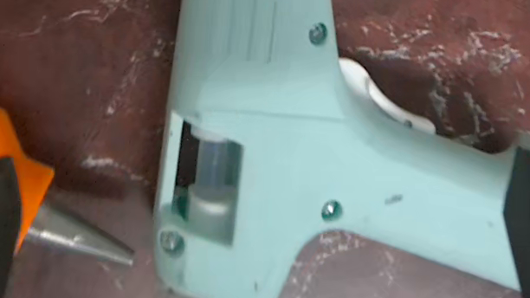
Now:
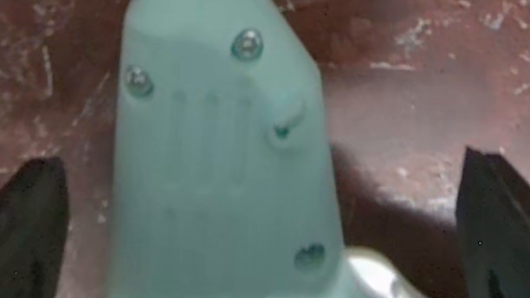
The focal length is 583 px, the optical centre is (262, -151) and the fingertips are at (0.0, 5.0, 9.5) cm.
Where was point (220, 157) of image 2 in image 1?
out of view
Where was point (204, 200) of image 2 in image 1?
out of view
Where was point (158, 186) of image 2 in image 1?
out of view
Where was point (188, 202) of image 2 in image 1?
out of view
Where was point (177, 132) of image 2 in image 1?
out of view
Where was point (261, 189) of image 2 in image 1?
out of view
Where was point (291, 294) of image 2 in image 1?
[306, 58]
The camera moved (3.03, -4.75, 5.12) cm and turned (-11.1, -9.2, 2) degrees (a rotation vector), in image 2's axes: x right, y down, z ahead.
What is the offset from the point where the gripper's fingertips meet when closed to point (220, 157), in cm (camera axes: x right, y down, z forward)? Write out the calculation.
Match in image 1: out of view, so can't triangulate
Depth: about 9.0 cm
Right of the camera: about -0.7 cm
Down from the camera: about 4.5 cm
Offset = (right, down, depth) - fingertips = (-0.7, 4.5, 9.0) - (0.0, 5.0, 9.5) = (-0.7, -0.5, -0.5) cm
Between the fingers? yes
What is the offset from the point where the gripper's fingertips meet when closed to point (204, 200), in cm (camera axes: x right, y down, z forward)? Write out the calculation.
Match in image 1: out of view, so can't triangulate
Depth: about 9.1 cm
Right of the camera: about -0.9 cm
Down from the camera: about 5.1 cm
Offset = (right, down, depth) - fingertips = (-0.9, 5.1, 9.1) - (0.0, 5.0, 9.5) = (-0.9, 0.1, -0.4) cm
Between the fingers? yes
